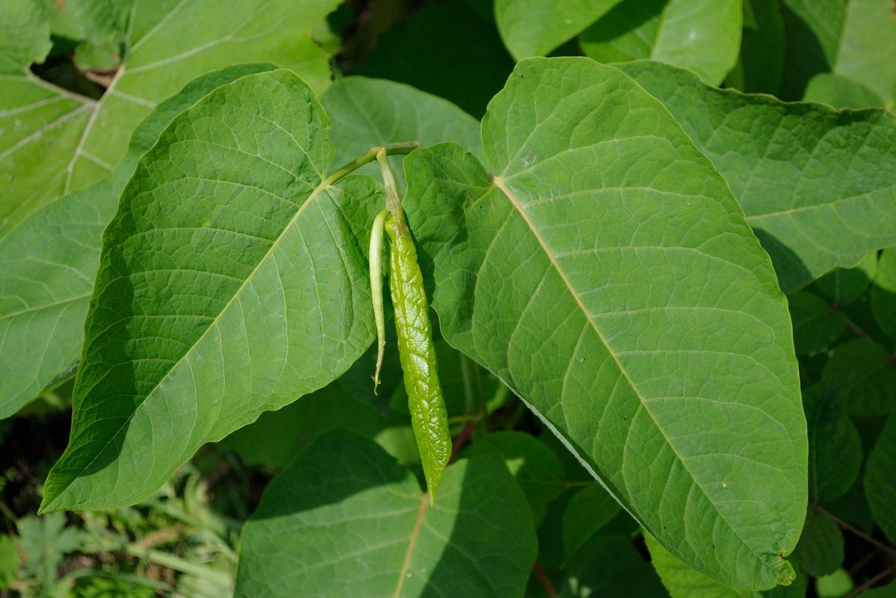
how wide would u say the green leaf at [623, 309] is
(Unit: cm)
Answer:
9.2 cm
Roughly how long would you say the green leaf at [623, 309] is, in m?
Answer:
0.180 m
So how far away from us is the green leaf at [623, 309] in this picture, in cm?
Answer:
26.7 cm
